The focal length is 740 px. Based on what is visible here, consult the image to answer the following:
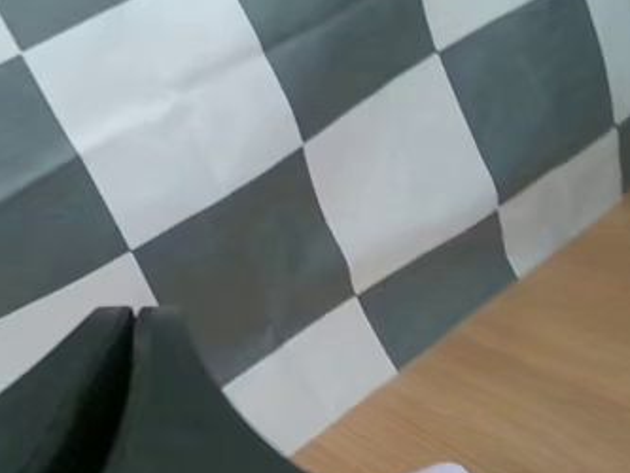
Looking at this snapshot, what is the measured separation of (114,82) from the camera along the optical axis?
482 mm

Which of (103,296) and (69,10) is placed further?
(103,296)

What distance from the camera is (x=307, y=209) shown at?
590 mm

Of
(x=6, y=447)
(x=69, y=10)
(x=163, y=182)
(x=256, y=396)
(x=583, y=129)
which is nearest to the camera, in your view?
(x=6, y=447)

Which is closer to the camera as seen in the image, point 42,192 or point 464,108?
point 42,192

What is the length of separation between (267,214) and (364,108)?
11.7 centimetres

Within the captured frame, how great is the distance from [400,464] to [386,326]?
12.7 cm

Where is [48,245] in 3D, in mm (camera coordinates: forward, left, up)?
(482, 181, -6)

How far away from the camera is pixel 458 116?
648 millimetres

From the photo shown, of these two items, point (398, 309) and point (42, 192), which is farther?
point (398, 309)

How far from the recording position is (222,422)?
0.086m

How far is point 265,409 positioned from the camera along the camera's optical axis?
0.615 meters

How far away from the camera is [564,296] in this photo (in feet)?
2.281

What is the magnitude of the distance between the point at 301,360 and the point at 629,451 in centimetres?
24.5

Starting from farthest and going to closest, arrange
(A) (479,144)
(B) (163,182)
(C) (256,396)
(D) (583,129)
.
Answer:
(D) (583,129)
(A) (479,144)
(C) (256,396)
(B) (163,182)

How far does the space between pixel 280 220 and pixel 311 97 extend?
0.321 feet

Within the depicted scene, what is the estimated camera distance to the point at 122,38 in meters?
0.481

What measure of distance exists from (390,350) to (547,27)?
0.320 meters

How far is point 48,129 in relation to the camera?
0.466 metres

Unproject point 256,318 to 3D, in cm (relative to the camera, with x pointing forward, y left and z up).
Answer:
(59.8, 4.8, -6.6)

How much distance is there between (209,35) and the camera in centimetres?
50.8

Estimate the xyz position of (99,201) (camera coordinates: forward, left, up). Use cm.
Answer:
(49.2, 14.8, 2.4)

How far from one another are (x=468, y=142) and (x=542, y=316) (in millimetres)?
167
